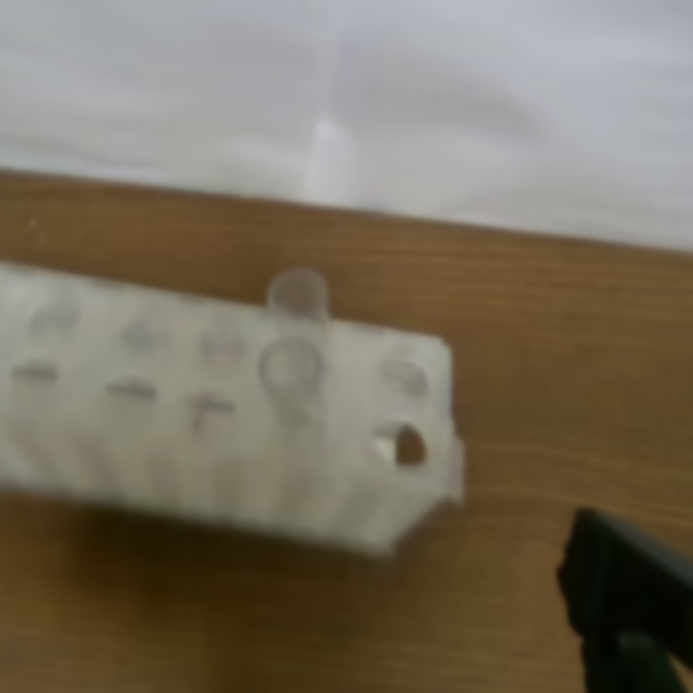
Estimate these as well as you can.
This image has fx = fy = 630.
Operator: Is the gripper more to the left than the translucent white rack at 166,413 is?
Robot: no
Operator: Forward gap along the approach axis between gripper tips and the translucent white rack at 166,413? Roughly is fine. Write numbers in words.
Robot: nine centimetres
